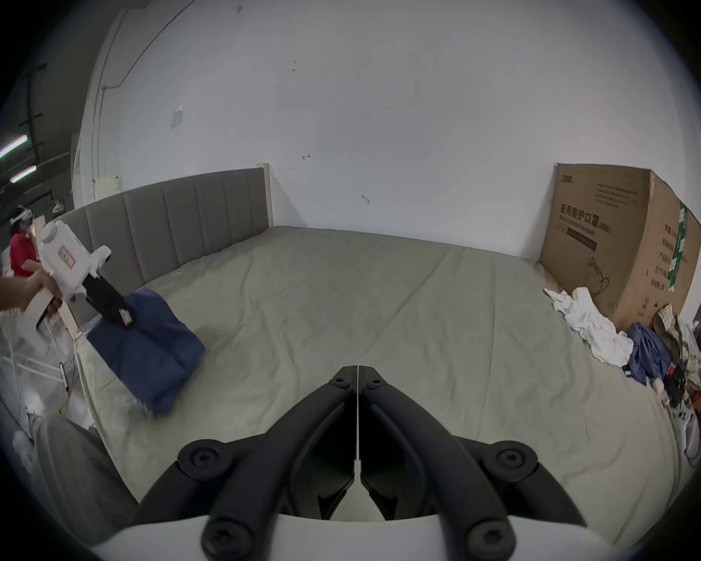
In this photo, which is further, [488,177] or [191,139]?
[191,139]

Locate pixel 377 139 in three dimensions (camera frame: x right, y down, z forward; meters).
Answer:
(0.120, -0.664, 0.896)

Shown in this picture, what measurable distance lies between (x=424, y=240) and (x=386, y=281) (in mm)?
491

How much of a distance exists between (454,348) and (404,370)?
11.5 centimetres

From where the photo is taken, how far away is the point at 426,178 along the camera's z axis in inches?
35.49

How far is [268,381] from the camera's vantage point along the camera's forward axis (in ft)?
1.03

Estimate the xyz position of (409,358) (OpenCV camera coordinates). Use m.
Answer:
(0.102, 0.137, 0.361)

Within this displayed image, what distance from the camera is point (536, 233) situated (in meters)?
0.80

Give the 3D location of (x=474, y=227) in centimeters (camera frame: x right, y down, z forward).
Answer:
(58.5, -25.0, 91.6)

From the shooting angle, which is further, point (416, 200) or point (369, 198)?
point (369, 198)

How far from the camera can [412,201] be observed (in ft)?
3.19

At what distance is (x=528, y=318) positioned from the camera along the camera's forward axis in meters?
0.44

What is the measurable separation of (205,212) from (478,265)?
1.14 metres

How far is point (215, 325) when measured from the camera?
42.9 centimetres

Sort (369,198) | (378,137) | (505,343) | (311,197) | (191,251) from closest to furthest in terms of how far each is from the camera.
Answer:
(505,343) → (191,251) → (378,137) → (369,198) → (311,197)

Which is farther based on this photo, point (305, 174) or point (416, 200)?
point (305, 174)

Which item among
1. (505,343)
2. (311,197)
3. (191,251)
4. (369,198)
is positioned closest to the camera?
(505,343)

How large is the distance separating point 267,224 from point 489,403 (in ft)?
4.32

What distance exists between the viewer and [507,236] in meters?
0.87

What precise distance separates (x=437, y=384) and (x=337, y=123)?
1140 mm

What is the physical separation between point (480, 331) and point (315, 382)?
351 millimetres

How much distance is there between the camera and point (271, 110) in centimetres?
97.0

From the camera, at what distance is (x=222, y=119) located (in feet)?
3.52
